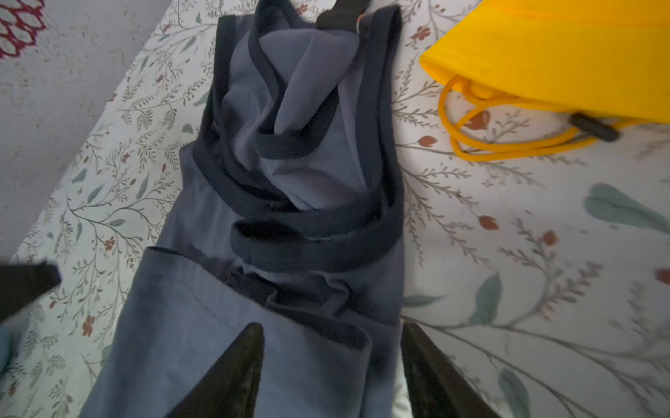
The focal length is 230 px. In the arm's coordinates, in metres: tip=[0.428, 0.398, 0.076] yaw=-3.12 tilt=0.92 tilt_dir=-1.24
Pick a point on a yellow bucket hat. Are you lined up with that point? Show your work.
Yellow bucket hat: at (566, 55)
Where the gripper would land if lowered straight down: (360, 330)
Error right in the image ≈ 0.124 m
Error up in the image ≈ 0.129 m
Image right, in the arm's axes = (cos(yaw), sin(yaw)) = (cos(-3.12), sin(-3.12)) = (-1.000, -0.022)
Image up, in the arm's axes = (-sin(yaw), cos(yaw)) = (0.022, -1.000)
Move = error right * image right + error up * image up = 0.124 * (-1.000, -0.022) + 0.129 * (0.022, -1.000) = (-0.121, -0.132) m
Goal = tip + move = (0.428, 0.398) + (-0.121, -0.132) = (0.307, 0.266) m
Length of the move = sqrt((-0.121)^2 + (-0.132)^2) = 0.179 m
Lined up (within 0.02 m)? 0.179 >= 0.02, so no
